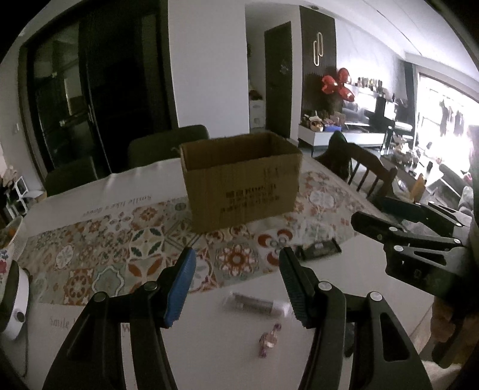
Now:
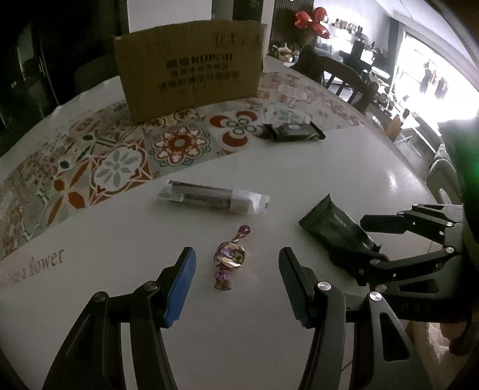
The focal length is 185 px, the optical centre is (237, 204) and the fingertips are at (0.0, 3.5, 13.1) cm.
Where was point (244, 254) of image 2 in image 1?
[276, 340]
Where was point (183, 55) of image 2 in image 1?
[239, 188]
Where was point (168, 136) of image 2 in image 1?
[227, 251]
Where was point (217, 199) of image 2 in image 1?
[263, 308]
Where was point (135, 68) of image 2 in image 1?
[202, 197]
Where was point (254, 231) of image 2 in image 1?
[284, 329]
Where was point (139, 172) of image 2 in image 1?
[208, 279]
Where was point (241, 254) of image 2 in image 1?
[274, 340]
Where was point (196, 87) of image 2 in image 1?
[247, 209]
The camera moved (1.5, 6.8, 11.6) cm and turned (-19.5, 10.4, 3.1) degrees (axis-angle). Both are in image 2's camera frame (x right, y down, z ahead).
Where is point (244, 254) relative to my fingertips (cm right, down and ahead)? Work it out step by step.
Same point in image 1: (276, 340)
Lens distortion: too large to triangulate
Depth ≈ 13.9 cm
Right of the camera = (x - centre x) * depth / focal length = (244 - 237) * 13.9 / 185 = 0.5 cm
Down from the camera = (y - centre y) * depth / focal length = (254 - 204) * 13.9 / 185 = 3.8 cm
Offset = (right, down, depth) - fingertips = (0.5, 3.8, 13.9) - (0.0, 3.5, 13.1) = (0.5, 0.3, 0.8) cm
Would closing now pinch that exact spot? maybe
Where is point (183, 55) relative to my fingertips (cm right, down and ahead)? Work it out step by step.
Same point in image 1: (239, 188)
Lens distortion: too large to triangulate
Depth ≈ 18.5 cm
Right of the camera ≈ -7.4 cm
Down from the camera ≈ -20.3 cm
Offset = (right, down, depth) - fingertips = (-7.4, -20.3, 18.5) - (0.0, 3.5, 13.1) = (-7.4, -23.8, 5.4) cm
Would closing now pinch that exact spot? no
